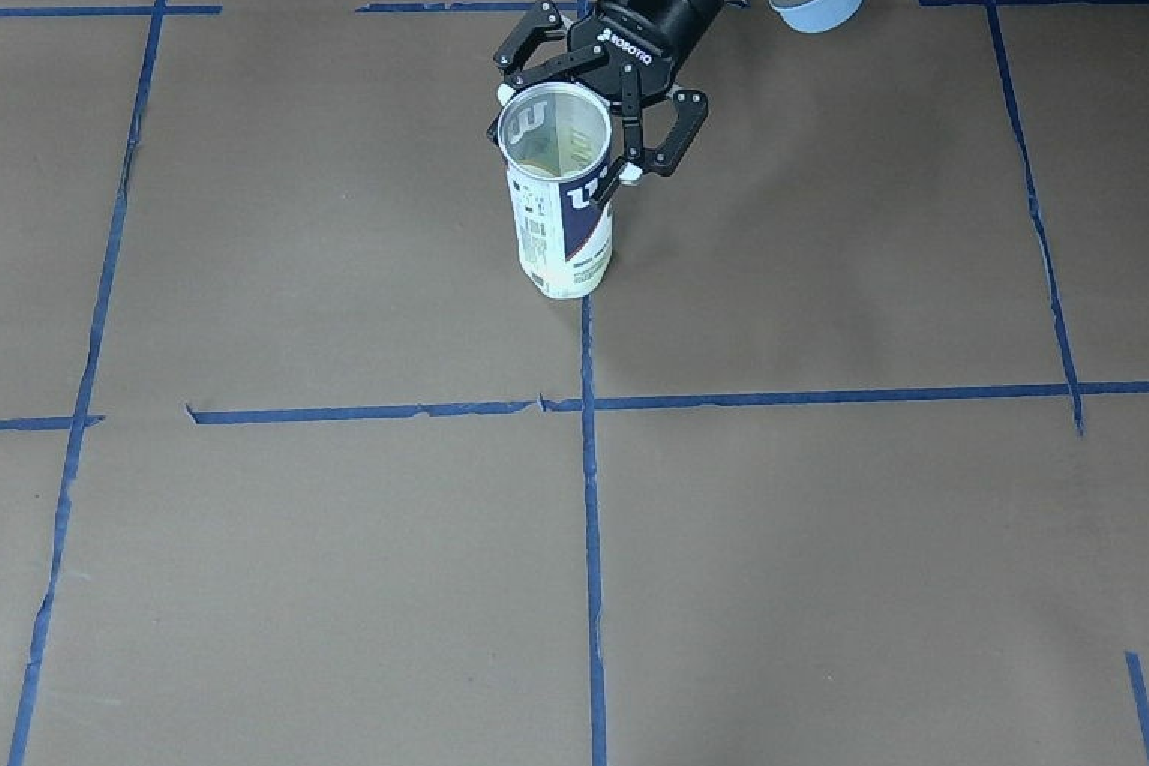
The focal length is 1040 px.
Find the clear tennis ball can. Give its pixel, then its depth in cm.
(555, 137), 76.4 cm
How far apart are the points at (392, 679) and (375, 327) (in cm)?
27.4
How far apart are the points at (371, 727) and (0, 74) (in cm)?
66.6
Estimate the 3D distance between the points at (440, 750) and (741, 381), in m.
0.353
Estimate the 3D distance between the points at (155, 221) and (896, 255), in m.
0.637
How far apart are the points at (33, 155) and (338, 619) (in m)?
0.498
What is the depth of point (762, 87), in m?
0.966
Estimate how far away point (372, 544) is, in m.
0.780
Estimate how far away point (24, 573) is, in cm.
76.0
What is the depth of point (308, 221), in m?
0.889
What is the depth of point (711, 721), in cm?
74.6
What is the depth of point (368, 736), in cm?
72.8
